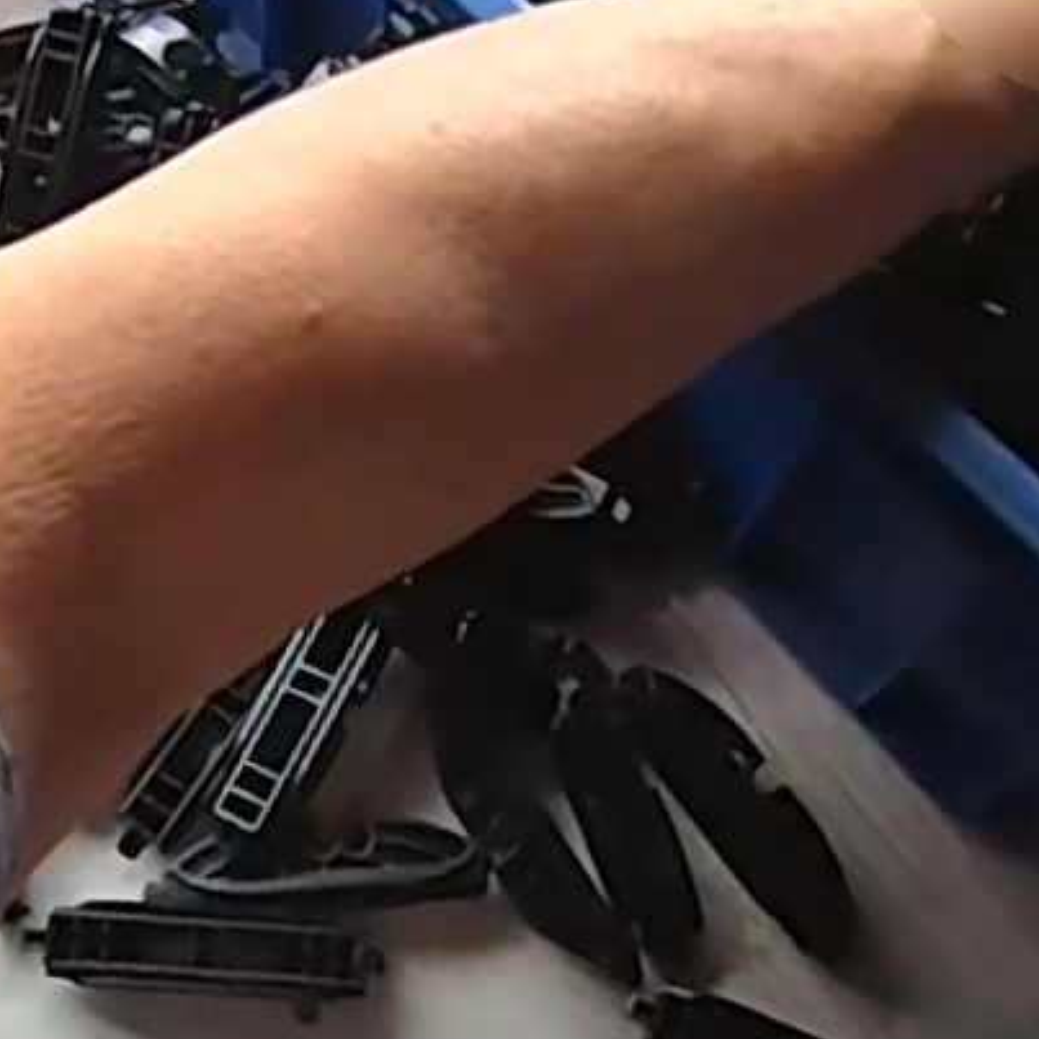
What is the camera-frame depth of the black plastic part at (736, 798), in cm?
38.1
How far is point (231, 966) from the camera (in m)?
0.353
